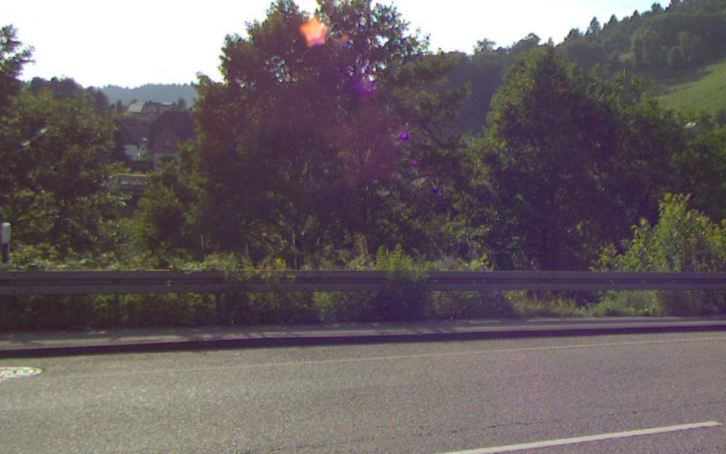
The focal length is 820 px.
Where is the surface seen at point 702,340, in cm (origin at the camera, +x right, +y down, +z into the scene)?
(457, 147, 1059)

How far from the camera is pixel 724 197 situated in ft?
139

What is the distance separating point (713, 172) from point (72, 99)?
3023 cm

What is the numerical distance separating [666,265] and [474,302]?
3.83 meters

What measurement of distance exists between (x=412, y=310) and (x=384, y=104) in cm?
2499

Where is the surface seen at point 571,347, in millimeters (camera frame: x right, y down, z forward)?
(2552, 1417, 9821)

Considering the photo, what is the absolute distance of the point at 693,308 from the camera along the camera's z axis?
14.0m

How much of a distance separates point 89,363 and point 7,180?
55.2 ft

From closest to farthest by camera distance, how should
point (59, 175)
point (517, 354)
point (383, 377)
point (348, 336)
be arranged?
1. point (383, 377)
2. point (517, 354)
3. point (348, 336)
4. point (59, 175)

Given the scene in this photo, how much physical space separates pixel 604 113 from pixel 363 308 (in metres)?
26.3

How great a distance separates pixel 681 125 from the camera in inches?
1576

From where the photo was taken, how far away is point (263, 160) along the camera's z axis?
26657 millimetres

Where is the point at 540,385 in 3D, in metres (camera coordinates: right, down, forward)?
(1.69, 1.44, 7.63)

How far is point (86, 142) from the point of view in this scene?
23.5 metres

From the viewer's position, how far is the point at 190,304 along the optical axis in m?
12.0

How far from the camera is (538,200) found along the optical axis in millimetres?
34720

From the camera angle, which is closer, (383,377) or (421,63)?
(383,377)

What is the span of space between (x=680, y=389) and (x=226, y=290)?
21.6 feet

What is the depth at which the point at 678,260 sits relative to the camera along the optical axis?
1498 cm

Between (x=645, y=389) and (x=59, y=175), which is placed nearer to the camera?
(x=645, y=389)

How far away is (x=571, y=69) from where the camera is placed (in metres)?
45.6

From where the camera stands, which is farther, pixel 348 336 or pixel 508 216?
pixel 508 216

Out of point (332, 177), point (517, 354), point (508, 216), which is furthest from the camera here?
point (508, 216)
